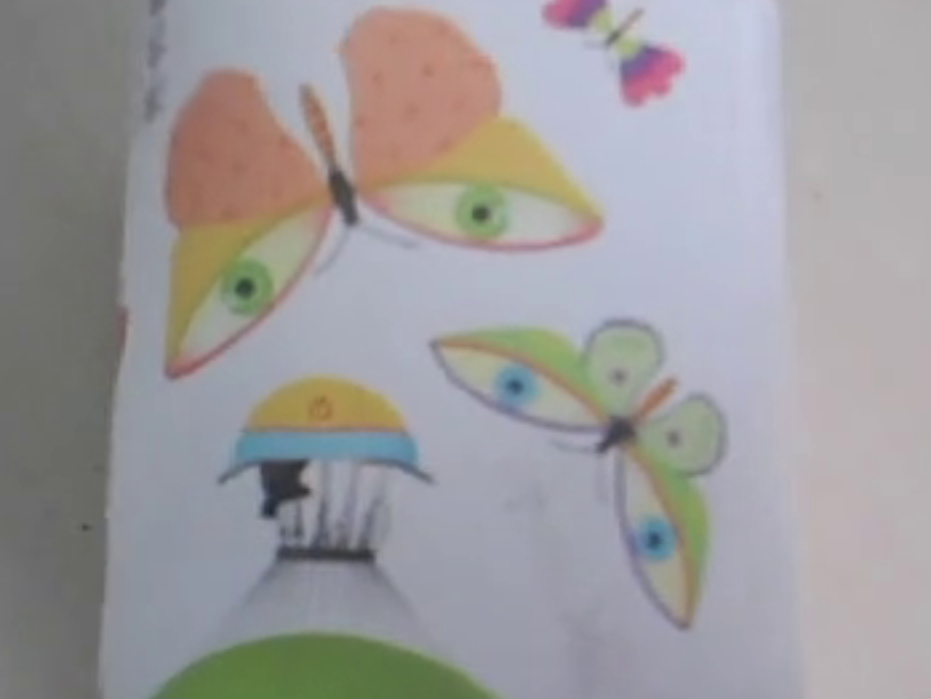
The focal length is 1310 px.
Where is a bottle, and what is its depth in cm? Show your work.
Location: (446, 412)
Endpoints: (110, 532), (788, 532)
Apparent size = 788 - 110 = 678 px
Real size ≈ 5.7 cm
Distance from the camera = focal length × real size / apparent size = 1310 × 5.7 / 678 = 11.0 cm
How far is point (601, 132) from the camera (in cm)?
11.3
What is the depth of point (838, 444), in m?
0.182
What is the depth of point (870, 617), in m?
0.178
